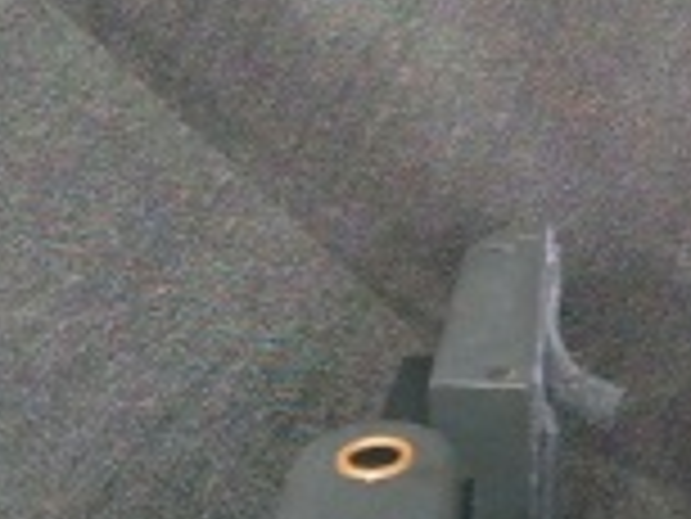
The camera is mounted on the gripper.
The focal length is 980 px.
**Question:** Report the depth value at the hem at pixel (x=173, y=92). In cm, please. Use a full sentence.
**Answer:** In this image, the depth of the hem at pixel (x=173, y=92) is roughly 11.5 cm.

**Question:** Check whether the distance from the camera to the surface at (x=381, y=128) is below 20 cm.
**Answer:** yes

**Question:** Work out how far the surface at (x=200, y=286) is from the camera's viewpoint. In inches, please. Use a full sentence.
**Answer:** The camera is separated from the surface at (x=200, y=286) by 4.1 in.

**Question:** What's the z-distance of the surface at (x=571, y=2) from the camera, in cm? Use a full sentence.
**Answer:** The distance between the lens and the surface at (x=571, y=2) is 10.8 cm.

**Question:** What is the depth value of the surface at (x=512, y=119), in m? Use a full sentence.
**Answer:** The distance between the lens and the surface at (x=512, y=119) is 0.102 m.

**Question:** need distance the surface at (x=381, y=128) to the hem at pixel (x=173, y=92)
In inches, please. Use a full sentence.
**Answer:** The actual distance between the surface at (x=381, y=128) and the hem at pixel (x=173, y=92) is close to 1.0 in.

